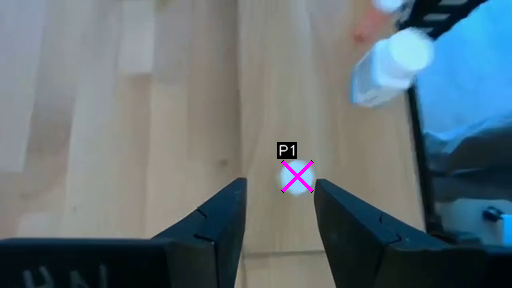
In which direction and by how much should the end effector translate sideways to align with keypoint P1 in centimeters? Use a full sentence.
Centering the tool tip on keypoint P1 calls for a sideways translation of 2.4cm to the right.
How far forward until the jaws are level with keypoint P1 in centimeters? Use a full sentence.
The forward offset of keypoint P1 from the gripper's fingertips along the tool axis is 10.8cm.
